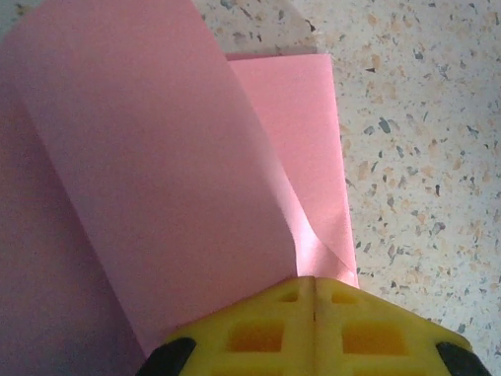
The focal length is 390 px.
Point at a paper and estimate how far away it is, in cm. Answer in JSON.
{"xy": [200, 175], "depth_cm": 8.1}
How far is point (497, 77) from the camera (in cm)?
13.9
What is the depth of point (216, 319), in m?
0.071
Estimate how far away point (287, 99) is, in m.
0.092
